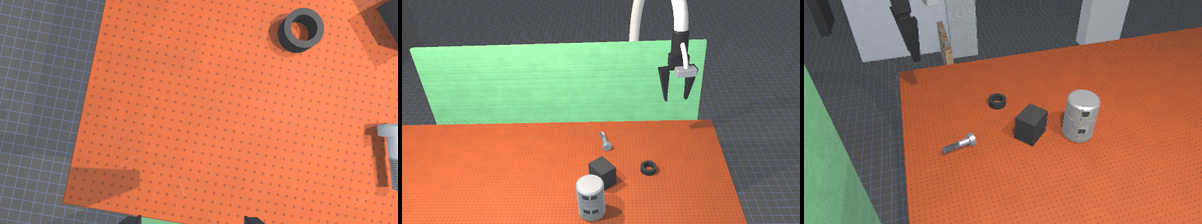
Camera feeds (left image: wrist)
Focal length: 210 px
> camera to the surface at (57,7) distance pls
1107 millimetres
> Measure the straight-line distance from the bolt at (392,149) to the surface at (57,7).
1444 millimetres
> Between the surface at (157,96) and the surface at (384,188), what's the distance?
308 millimetres
